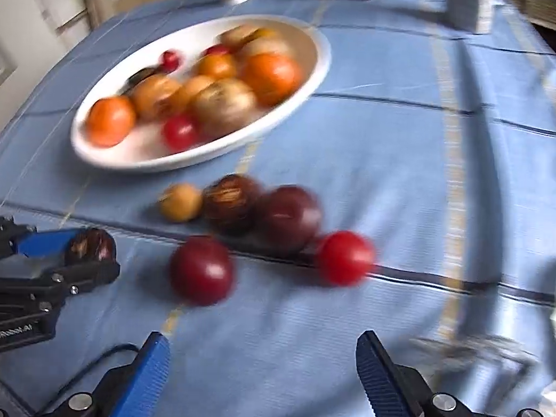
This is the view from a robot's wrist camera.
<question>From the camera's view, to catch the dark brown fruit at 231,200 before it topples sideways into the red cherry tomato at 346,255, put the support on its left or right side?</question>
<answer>Right</answer>
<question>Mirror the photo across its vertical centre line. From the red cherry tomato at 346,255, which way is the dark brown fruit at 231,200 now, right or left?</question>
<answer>Right</answer>
